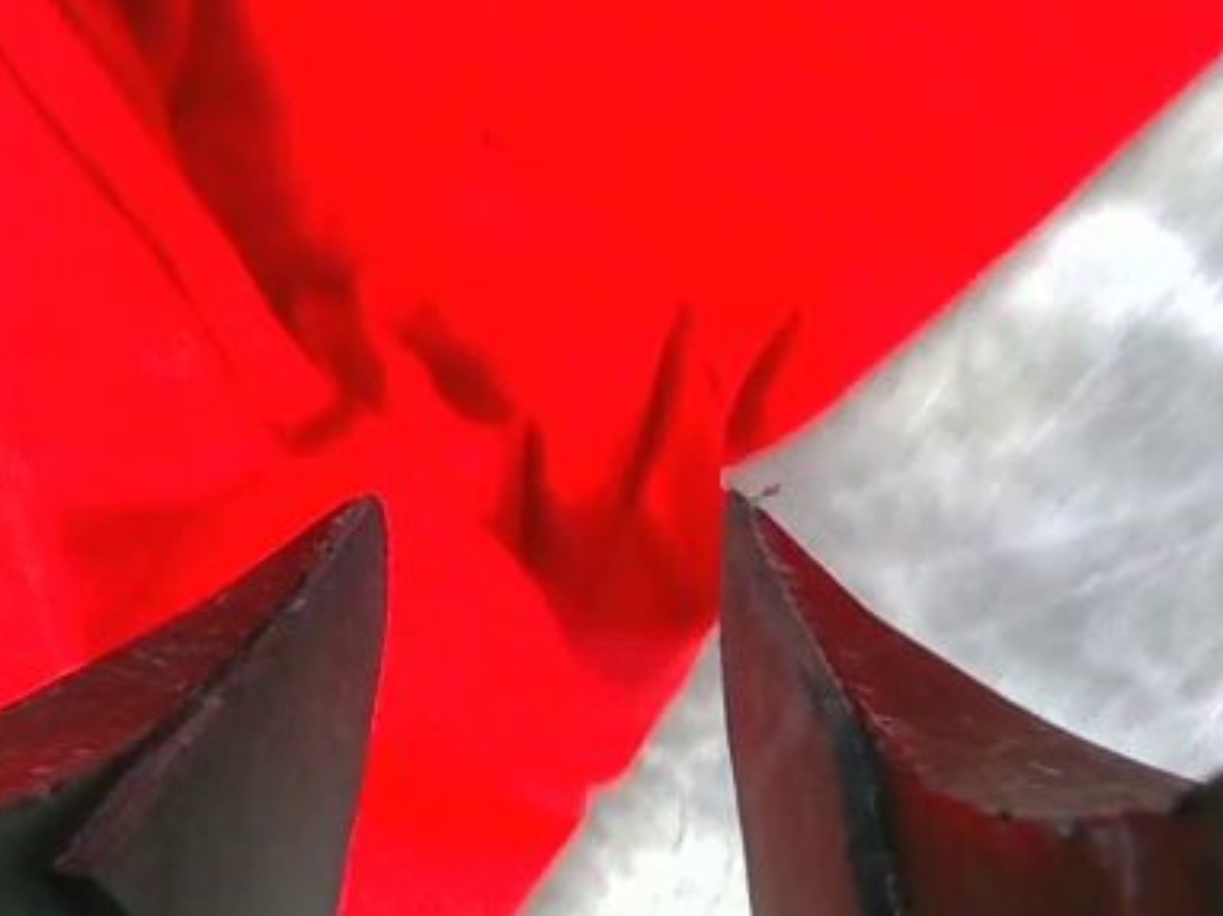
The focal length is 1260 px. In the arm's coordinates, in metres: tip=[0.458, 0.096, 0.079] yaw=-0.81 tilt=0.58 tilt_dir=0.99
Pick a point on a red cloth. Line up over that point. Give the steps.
Red cloth: pixel (49, 203)
Where the gripper would land: (609, 400)
Gap right in the picture ≈ -0.085 m
Gap up in the picture ≈ 0.030 m
Picture right, in the arm's axes = (cos(yaw), sin(yaw)) = (cos(-0.81), sin(-0.81)) = (0.689, -0.724)
Picture up, in the arm's axes = (-sin(yaw), cos(yaw)) = (0.724, 0.689)
Move = gap right * picture right + gap up * picture up = -0.085 * (0.689, -0.724) + 0.030 * (0.724, 0.689) = (-0.037, 0.082) m
Target = tip + move = (0.458, 0.096) + (-0.037, 0.082) = (0.421, 0.178) m
Distance to move = sqrt((-0.037)^2 + 0.082^2) = 0.090 m
Lined up already (within 0.02 m)? 0.090 >= 0.02, so no
